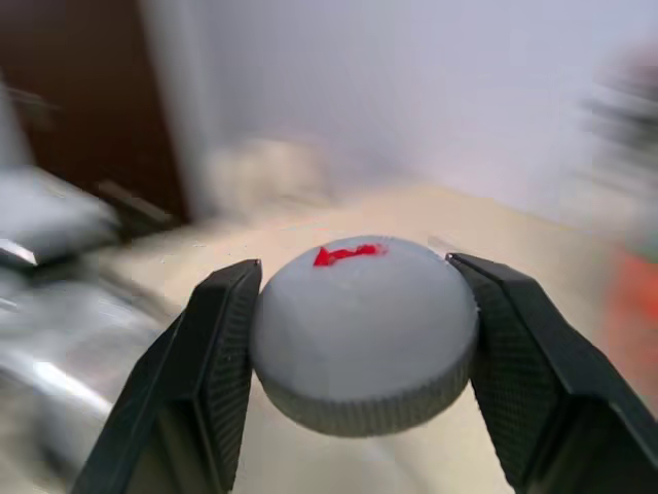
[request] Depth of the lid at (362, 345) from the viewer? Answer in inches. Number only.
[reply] 2.9
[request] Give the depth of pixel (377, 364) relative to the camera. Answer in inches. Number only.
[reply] 2.8
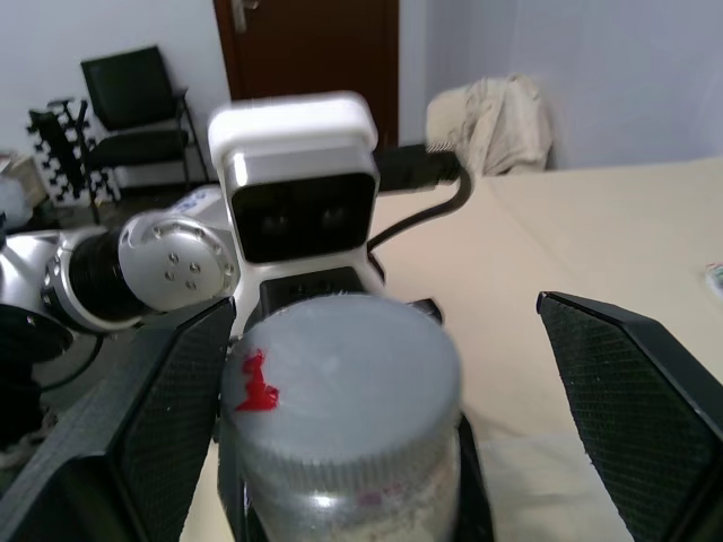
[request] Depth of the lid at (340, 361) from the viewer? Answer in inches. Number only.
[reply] 3.2
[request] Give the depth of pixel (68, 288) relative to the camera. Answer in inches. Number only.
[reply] 9.3
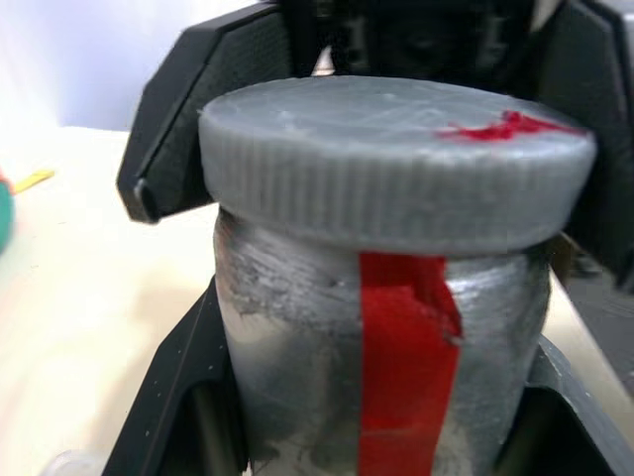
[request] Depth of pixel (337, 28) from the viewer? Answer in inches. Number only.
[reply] 3.7
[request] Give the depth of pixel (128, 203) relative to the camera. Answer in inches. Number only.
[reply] 2.3
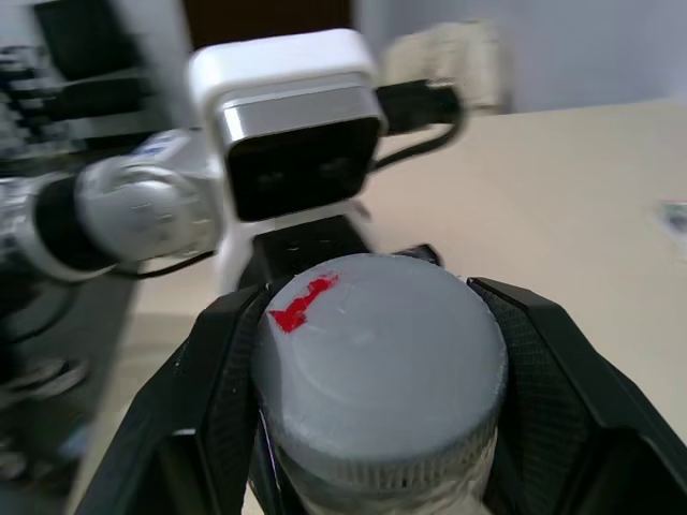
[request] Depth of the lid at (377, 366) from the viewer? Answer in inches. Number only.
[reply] 2.8
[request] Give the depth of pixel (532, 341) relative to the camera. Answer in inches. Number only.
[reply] 2.8
